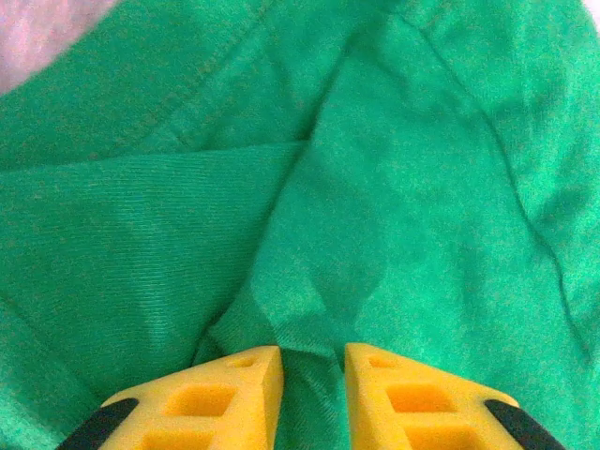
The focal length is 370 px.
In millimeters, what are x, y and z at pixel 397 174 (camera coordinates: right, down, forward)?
(29, -16, 113)

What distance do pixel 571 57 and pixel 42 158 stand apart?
6.93 inches

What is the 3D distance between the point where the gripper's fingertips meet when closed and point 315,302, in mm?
15

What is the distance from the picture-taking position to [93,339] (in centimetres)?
8.0

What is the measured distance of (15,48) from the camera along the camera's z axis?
7.4 cm

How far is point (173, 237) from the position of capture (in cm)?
8.7

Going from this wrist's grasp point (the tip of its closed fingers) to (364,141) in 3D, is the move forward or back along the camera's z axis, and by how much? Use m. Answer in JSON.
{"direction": "forward", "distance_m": 0.019}

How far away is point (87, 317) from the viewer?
81mm

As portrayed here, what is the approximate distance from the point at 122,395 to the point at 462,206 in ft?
0.36

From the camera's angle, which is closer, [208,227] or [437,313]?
[208,227]

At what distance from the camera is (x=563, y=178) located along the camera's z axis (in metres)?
0.14

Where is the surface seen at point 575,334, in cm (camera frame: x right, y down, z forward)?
(9.6, 3.8, 12.9)

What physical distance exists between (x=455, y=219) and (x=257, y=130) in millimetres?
70

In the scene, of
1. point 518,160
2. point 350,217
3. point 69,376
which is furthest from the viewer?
point 518,160

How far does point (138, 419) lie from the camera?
5.8 centimetres

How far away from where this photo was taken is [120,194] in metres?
0.08

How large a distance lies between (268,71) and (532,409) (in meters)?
0.13

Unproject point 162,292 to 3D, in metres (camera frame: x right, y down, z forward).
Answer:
(-0.032, 0.015, 0.084)

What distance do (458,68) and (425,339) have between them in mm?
94

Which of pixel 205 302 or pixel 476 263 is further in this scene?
pixel 476 263

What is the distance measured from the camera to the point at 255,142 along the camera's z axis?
10.2cm

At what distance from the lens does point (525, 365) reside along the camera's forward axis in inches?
4.65

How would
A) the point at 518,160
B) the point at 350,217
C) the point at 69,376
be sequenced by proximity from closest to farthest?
the point at 69,376
the point at 350,217
the point at 518,160

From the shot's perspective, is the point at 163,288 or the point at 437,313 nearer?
the point at 163,288

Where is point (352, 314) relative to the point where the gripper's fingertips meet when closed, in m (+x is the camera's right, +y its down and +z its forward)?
(0.011, -0.011, 0.006)

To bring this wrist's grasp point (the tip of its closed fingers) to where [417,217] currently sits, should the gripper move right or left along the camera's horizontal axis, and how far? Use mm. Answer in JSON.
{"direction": "right", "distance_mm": 34}

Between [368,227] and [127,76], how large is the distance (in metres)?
0.07
